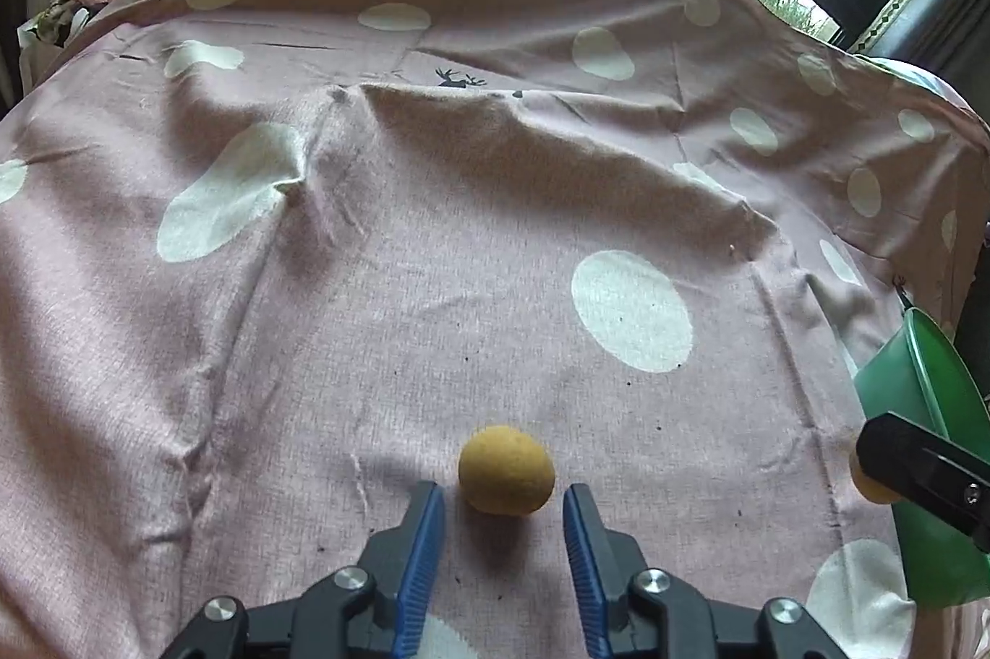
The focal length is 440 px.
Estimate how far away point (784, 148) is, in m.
0.40
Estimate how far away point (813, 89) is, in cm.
38.7
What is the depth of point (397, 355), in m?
0.15
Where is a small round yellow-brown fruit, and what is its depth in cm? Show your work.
Pixel: (502, 468)
Edges: (458, 470), (554, 470)
Size in the image = 554 - 458 = 96 px
Physical size: about 2.6 cm
Depth = focal length * physical size / size in the image = 440 * 2.6 / 96 = 11.9 cm
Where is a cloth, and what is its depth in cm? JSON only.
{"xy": [246, 269], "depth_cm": 10.8}
